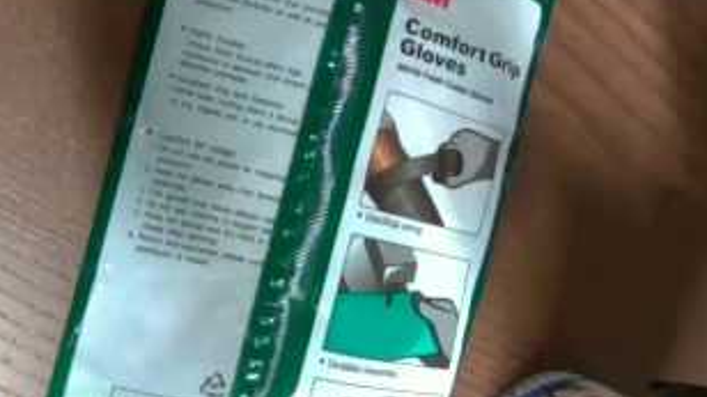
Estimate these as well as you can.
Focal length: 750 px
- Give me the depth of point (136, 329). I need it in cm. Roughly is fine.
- Depth: 23cm.
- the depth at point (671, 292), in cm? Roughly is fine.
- Roughly 31cm from the viewpoint.
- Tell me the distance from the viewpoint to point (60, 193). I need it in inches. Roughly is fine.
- Roughly 9in.
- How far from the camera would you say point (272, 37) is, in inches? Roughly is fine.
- Estimated at 9in.
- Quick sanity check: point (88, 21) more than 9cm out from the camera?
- Yes
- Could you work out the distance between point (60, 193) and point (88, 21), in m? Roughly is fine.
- Around 0.05m.
